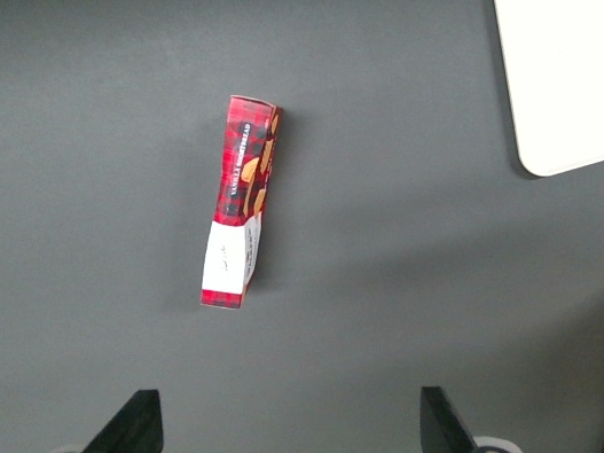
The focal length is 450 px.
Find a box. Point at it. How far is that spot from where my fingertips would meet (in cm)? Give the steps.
Where the fingertips would meet: at (287, 390), depth ≈ 16.3 cm
Box: at (240, 218), depth ≈ 48.2 cm
Ahead = object depth - fingertip depth = 48.2 - 16.3 = 31.9 cm
Right of the fingertips ≈ -7.5 cm
Down from the fingertips ≈ -8.4 cm
Straight-line distance = sqrt(ahead^2 + right^2 + down^2) = sqrt(31.9^2 + (-7.5)^2 + (-8.4)^2) = 33.8 cm
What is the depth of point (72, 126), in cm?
50.6
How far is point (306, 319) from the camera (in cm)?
57.5
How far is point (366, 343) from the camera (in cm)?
58.7
